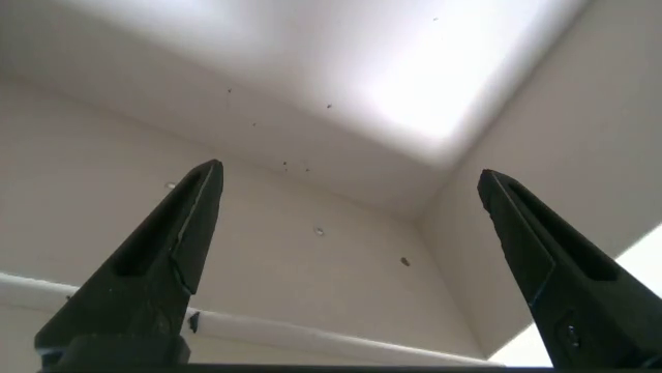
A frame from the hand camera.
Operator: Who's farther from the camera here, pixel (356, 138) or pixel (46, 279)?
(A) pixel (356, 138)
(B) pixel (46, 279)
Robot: (A) pixel (356, 138)
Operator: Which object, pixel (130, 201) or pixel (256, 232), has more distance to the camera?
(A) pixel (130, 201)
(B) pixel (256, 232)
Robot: (B) pixel (256, 232)
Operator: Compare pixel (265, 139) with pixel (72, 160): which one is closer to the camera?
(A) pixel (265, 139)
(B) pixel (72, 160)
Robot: (B) pixel (72, 160)
